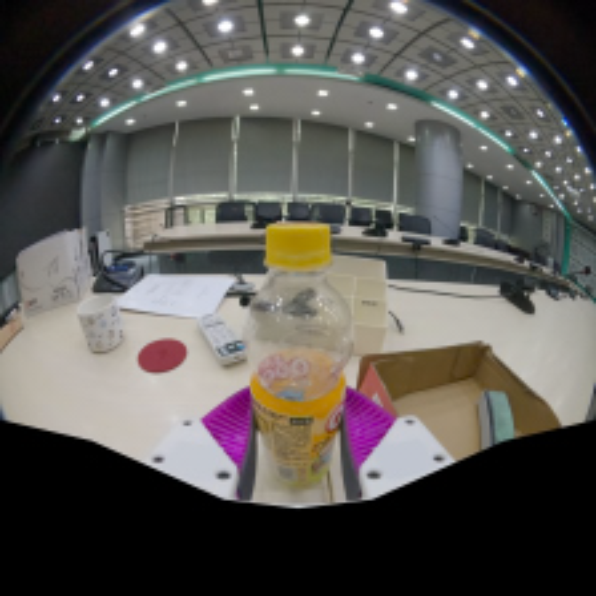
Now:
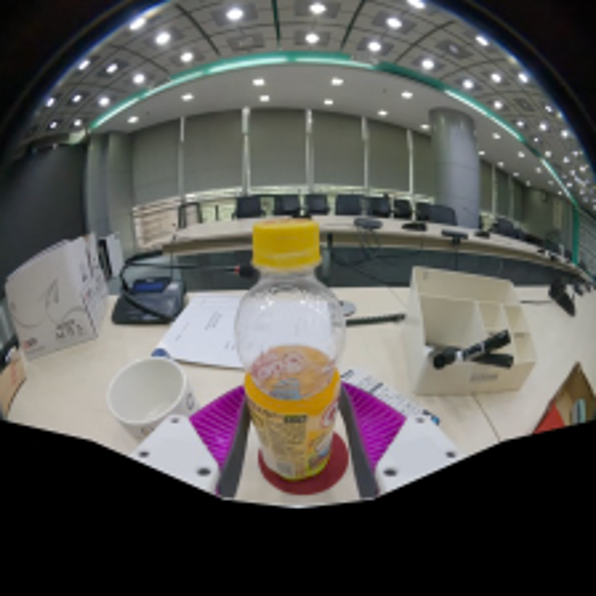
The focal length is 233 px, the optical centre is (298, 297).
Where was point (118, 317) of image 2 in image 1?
[96, 288]
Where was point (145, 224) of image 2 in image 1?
[134, 224]
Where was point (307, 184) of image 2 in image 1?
[291, 193]
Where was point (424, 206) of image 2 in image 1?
[403, 216]
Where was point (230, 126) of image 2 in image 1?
[220, 133]
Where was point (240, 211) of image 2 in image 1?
[225, 215]
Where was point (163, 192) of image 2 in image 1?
[154, 194]
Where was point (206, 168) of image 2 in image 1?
[195, 173]
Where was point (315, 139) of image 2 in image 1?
[301, 149]
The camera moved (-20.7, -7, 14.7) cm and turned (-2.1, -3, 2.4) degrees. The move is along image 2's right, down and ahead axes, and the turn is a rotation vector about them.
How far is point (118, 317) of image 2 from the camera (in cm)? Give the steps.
Match in image 1: (96, 288)
Lens distortion: too large to triangulate
Estimated depth ≈ 40.6 cm
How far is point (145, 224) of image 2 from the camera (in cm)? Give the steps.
Match in image 1: (134, 224)
Lens distortion: too large to triangulate
Estimated depth ≈ 422.2 cm
